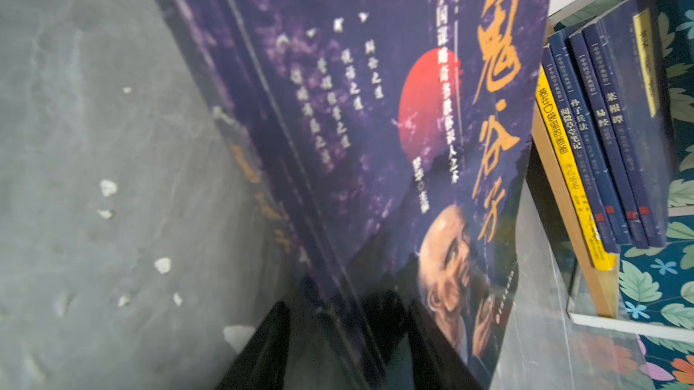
Quick one: in the image, is the purple portrait-cover book at column 370, row 92 right of the navy book at column 621, row 35 or left of it?
A. left B. right
Answer:
A
depth check: moving the purple portrait-cover book at column 370, row 92 to the navy book at column 621, row 35, does it go closer to the camera or farther from it?
A. closer B. farther
Answer:
B
